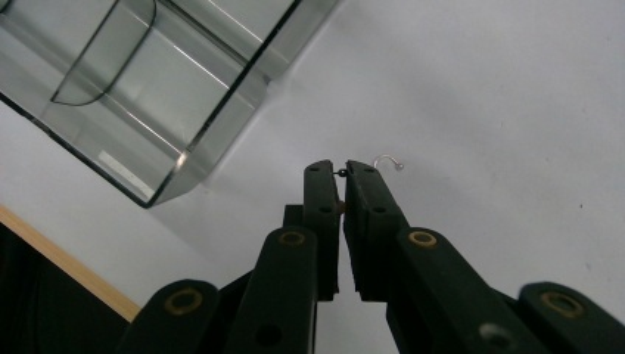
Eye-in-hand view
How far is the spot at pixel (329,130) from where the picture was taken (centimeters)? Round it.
15
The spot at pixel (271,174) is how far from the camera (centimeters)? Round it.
15
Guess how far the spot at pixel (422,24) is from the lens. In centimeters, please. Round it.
14
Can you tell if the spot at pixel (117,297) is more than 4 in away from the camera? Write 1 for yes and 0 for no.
1
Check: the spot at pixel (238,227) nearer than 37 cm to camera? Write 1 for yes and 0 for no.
1
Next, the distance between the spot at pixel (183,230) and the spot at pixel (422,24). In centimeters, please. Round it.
15
